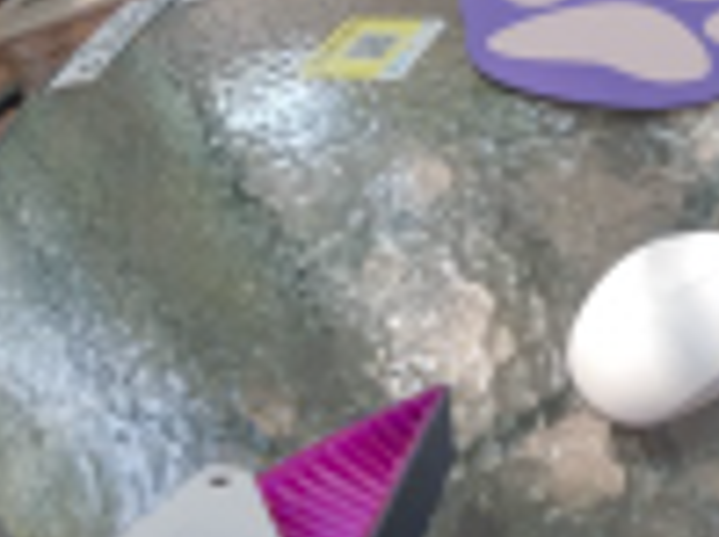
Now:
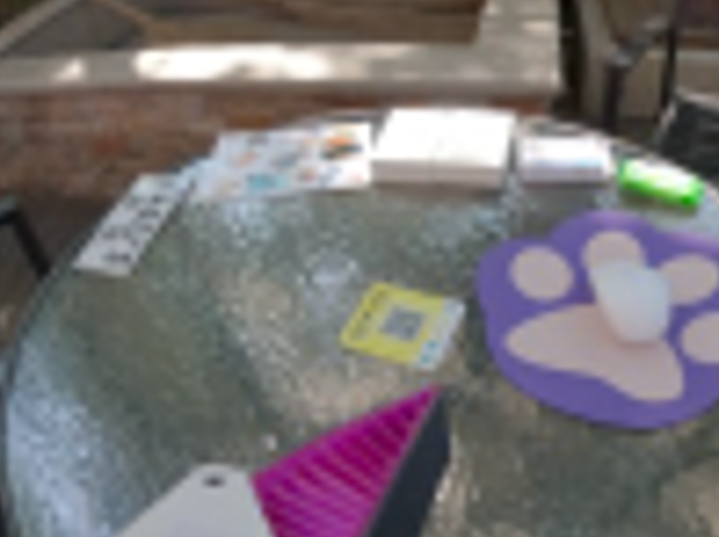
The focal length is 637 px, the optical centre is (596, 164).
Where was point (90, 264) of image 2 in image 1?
[62, 83]
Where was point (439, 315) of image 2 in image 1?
[414, 33]
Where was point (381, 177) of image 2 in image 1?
out of view
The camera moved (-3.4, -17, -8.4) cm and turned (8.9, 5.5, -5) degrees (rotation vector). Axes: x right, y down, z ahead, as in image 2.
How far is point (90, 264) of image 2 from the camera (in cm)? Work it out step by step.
In image 1: (62, 83)
Lens distortion: too large to triangulate
Estimated depth ~ 50.1 cm
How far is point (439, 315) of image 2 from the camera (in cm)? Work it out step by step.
In image 1: (414, 33)
Lens distortion: too large to triangulate
Estimated depth ~ 52.5 cm
